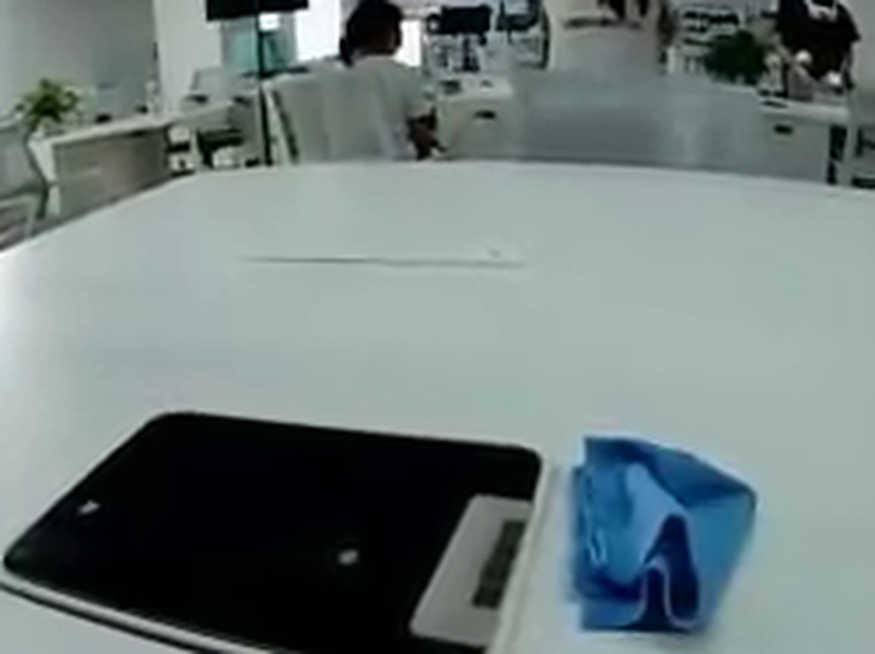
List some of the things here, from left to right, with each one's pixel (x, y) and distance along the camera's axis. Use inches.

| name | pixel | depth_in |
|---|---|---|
| green potted plant | [47, 106] | 156.3 |
| gray mesh chair | [323, 113] | 93.0 |
| blue cloth | [659, 533] | 9.6 |
| green potted plant | [733, 57] | 117.6 |

